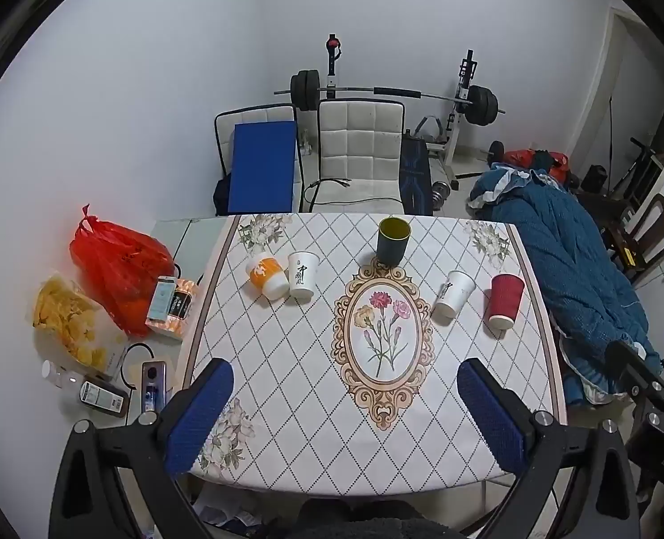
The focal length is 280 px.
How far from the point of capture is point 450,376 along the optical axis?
481 millimetres

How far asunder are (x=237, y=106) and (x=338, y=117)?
638 millimetres

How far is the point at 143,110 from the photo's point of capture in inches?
23.41

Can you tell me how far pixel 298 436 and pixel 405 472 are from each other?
0.676ft

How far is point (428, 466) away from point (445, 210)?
172.8 centimetres

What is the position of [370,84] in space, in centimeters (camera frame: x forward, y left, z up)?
(178.3, -28.1, 145.7)

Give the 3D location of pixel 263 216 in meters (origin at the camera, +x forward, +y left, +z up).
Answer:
(0.762, 0.197, 0.154)

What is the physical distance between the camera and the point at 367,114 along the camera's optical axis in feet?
3.55

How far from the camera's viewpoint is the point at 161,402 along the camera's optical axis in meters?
0.45

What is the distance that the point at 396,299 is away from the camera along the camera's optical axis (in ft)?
1.93

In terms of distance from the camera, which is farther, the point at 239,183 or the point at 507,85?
the point at 507,85

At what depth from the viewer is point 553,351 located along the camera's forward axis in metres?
0.48

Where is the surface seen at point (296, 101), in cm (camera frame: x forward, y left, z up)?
(161.6, 25.6, 115.2)

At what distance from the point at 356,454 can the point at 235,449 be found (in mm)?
227

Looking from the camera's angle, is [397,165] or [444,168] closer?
[397,165]

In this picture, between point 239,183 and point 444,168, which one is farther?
point 444,168

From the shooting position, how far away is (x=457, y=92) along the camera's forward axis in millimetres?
1593

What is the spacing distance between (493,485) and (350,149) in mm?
1728

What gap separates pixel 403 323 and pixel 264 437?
362 millimetres

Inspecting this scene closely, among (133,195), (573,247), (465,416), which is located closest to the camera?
(465,416)

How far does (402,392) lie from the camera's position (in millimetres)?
471

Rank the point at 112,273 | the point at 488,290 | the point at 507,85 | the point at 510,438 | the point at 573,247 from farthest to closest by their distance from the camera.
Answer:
the point at 507,85 > the point at 573,247 > the point at 488,290 > the point at 112,273 > the point at 510,438

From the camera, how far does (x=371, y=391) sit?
476 mm
